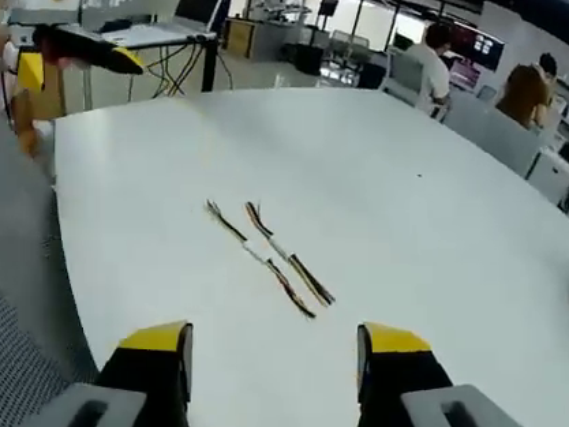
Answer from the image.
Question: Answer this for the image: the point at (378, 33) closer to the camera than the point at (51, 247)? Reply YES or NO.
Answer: NO

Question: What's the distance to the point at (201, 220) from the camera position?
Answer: about 12.8 inches

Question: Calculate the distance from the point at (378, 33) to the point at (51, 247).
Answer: about 234.1 inches

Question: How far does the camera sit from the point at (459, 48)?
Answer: about 96.8 inches

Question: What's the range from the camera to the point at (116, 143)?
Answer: about 16.4 inches

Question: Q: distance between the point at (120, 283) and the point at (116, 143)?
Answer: about 11.3 inches

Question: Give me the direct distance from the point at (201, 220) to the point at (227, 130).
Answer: about 10.1 inches

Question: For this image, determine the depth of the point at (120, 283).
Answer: about 9.3 inches

